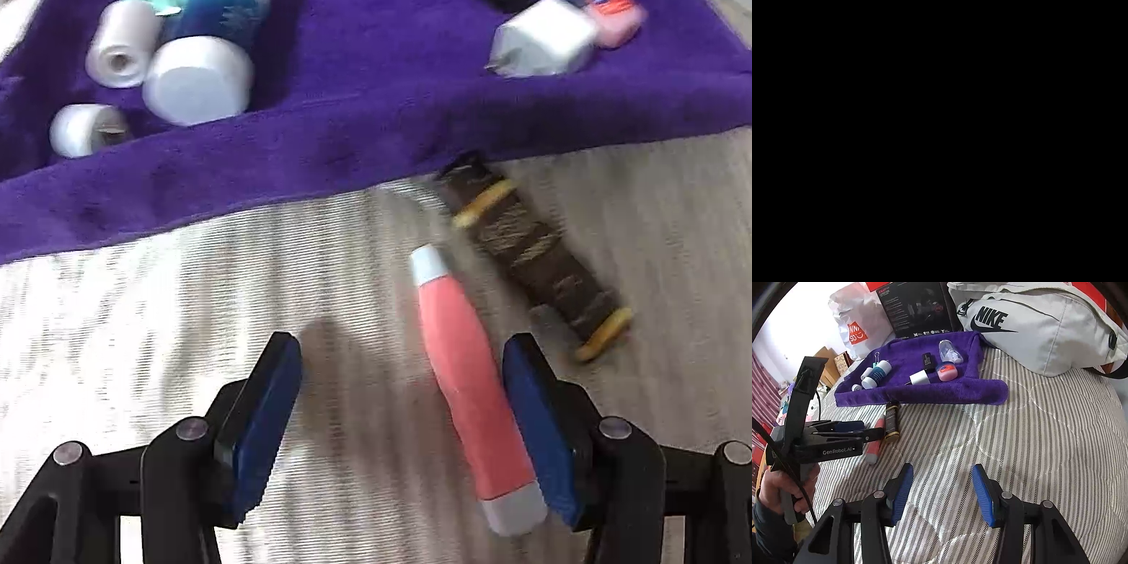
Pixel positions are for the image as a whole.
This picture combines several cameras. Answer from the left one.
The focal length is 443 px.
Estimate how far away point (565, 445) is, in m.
0.07
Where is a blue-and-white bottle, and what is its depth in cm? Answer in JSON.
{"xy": [212, 40], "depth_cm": 13.0}
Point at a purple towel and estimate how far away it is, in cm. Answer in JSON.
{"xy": [335, 104], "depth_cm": 11.7}
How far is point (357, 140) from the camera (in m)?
0.12
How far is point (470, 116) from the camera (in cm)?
12.4
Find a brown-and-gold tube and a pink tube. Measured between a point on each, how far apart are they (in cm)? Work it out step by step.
Brown-and-gold tube: at (534, 260), depth ≈ 12.9 cm
Pink tube: at (468, 386), depth ≈ 11.2 cm
Difference across the image ≈ 3.9 cm
Depth difference = 12.9 − 11.2 = 1.7 cm
Total distance = √(difference across the image² + depth difference²) = √(3.9² + 1.7²) = 4.3 cm
